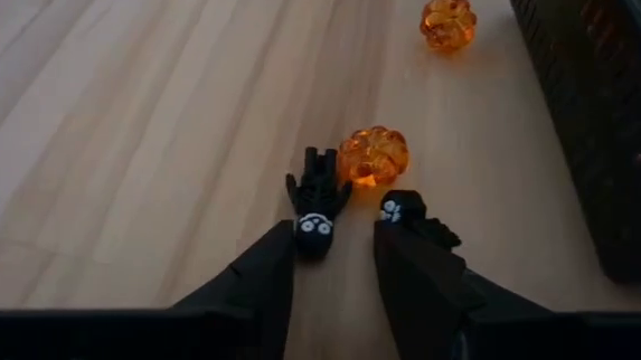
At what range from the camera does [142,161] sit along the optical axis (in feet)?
0.426

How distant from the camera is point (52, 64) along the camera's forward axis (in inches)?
6.06

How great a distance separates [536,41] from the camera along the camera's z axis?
0.481 ft

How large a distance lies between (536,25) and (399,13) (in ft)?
0.187

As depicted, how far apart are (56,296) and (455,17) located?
173mm

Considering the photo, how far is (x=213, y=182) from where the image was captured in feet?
0.412

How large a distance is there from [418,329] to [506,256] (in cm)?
5.1

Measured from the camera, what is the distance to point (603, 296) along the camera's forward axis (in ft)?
0.353

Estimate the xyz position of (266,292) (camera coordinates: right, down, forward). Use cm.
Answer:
(-0.9, 2.0, 6.3)

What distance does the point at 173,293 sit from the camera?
0.107 metres

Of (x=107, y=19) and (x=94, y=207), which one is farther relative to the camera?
(x=107, y=19)

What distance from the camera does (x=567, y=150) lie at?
0.419 ft

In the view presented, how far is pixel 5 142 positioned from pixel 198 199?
0.271 ft

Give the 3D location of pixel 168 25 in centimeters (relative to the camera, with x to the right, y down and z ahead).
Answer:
(-7.1, -7.3, 16.6)

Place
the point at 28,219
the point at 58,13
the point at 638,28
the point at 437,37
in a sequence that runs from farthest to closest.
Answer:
1. the point at 58,13
2. the point at 437,37
3. the point at 28,219
4. the point at 638,28

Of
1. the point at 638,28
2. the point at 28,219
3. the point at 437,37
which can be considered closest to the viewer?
the point at 638,28

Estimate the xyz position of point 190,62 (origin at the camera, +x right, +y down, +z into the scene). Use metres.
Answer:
(-0.056, -0.051, 0.154)

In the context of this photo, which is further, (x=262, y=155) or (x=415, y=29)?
(x=415, y=29)

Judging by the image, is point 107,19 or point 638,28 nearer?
point 638,28

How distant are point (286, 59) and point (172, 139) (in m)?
0.059

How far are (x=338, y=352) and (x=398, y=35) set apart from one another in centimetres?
13.2

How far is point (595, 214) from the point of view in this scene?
11.3 centimetres

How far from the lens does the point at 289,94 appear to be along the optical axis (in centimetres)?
14.5
